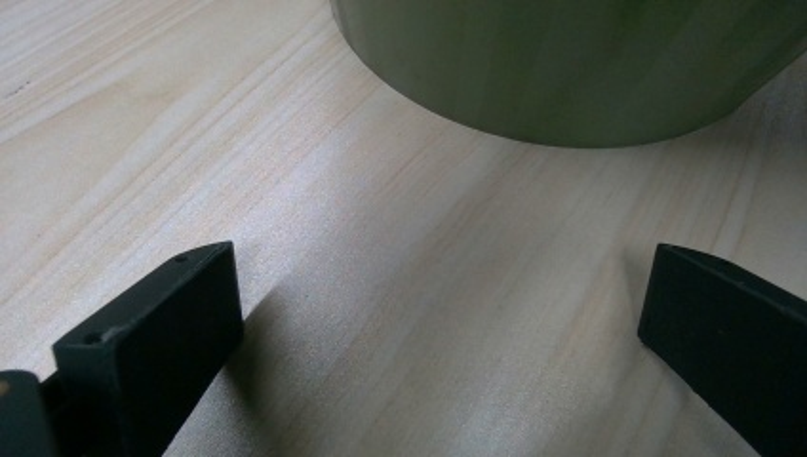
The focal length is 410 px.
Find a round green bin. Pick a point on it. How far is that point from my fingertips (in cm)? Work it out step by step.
Where the fingertips would meet: at (438, 256), depth: about 11.4 cm
Round green bin: at (571, 65), depth: about 9.3 cm
Ahead = object depth - fingertip depth = 9.3 - 11.4 = -2.1 cm
Right of the fingertips: about 2.9 cm
Down from the fingertips: about -4.4 cm
Total distance = sqrt(ahead^2 + right^2 + down^2) = sqrt((-2.1)^2 + 2.9^2 + (-4.4)^2) = 5.7 cm
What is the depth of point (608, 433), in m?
0.087
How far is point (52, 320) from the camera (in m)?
0.098
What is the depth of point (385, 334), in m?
0.097
